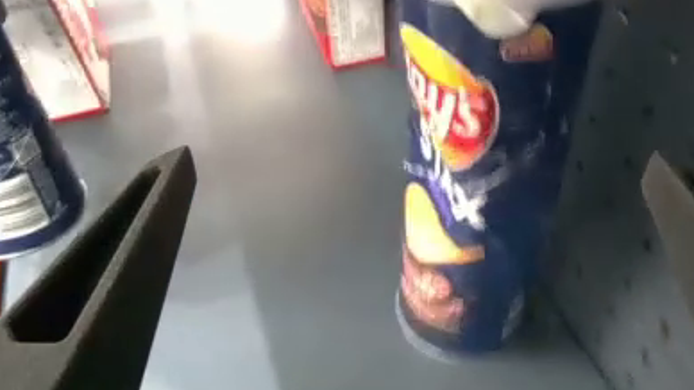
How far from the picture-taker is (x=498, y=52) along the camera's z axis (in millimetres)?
175

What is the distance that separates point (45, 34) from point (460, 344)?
0.327m

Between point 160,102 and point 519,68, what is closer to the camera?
point 519,68

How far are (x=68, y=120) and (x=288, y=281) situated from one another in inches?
8.79

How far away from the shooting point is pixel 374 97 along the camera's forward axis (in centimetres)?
45.7

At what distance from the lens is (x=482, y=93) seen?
18.7cm

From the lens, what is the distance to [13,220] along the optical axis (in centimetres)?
30.0

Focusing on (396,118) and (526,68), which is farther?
(396,118)

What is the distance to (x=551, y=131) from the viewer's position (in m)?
0.202

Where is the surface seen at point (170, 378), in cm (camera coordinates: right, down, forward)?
(-9.3, 9.7, 31.7)

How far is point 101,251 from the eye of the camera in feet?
0.313

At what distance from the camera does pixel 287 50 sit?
0.497 m

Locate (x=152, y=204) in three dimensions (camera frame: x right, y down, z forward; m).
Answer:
(-0.033, 0.002, 0.102)

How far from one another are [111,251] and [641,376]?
0.866 feet

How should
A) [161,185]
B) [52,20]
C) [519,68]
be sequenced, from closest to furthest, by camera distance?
1. [161,185]
2. [519,68]
3. [52,20]

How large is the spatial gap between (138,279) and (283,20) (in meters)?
0.459

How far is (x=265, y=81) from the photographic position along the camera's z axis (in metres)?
0.472

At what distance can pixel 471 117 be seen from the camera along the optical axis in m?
0.196

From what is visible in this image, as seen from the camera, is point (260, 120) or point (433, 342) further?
point (260, 120)

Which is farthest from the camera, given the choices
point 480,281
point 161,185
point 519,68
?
point 480,281

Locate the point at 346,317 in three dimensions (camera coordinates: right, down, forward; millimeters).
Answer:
(0, 70, 335)

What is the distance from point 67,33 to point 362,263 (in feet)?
0.816

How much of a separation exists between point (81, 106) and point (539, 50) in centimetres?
36.4
